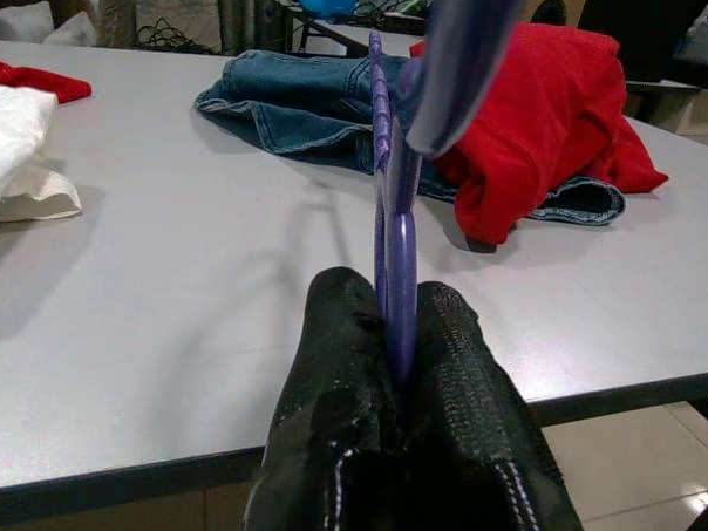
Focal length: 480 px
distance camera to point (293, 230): 27 cm
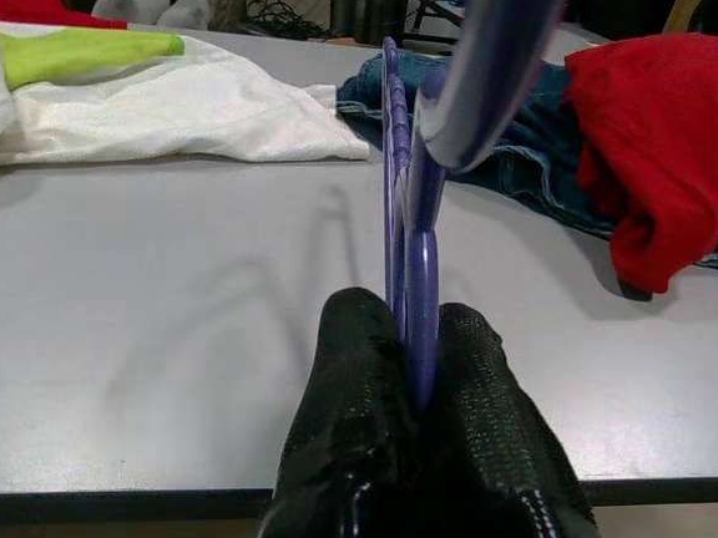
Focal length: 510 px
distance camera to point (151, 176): 32 cm
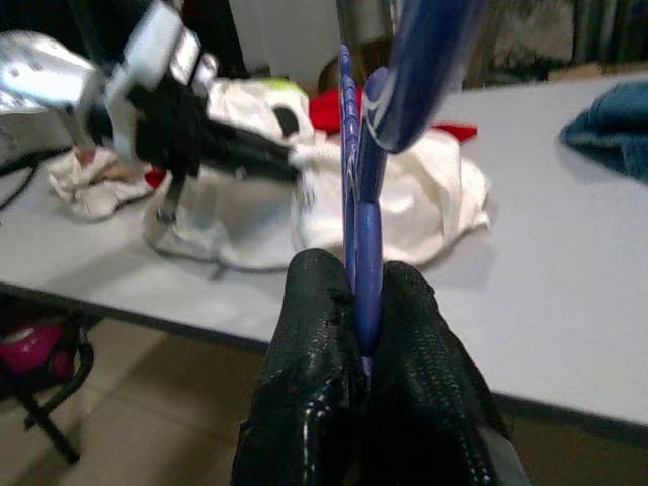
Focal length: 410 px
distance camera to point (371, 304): 8 cm
